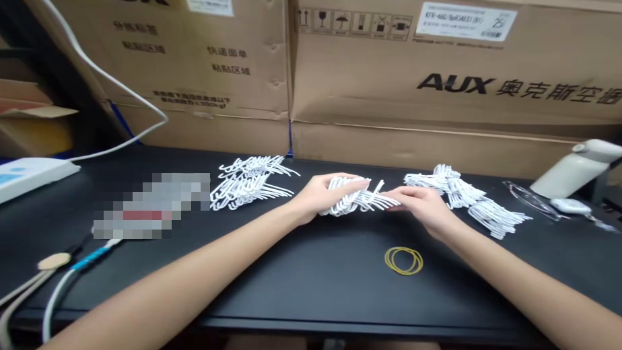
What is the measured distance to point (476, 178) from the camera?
1.788ft

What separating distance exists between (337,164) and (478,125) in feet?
1.112

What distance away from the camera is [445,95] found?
36.1cm

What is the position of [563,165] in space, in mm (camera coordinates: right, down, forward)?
(549, -27, 379)

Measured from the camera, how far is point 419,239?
0.324 meters

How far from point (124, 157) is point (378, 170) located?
21.49 inches

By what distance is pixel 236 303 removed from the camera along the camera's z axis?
0.850 ft

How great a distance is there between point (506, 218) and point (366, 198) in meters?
0.249

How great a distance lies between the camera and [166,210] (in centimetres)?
38.7

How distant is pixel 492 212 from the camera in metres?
0.323

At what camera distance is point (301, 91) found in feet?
1.362

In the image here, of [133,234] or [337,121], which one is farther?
[337,121]

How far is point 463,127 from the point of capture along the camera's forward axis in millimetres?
410

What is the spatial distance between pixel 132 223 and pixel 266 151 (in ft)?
0.970

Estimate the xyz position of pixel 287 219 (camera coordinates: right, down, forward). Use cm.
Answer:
(-2.8, 7.3, 27.4)

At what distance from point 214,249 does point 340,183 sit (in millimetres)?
185

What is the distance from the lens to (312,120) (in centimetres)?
45.5

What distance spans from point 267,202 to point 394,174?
30.4 cm

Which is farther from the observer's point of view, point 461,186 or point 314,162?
point 314,162

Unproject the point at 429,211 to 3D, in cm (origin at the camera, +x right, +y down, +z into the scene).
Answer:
(15.5, 6.3, 25.6)
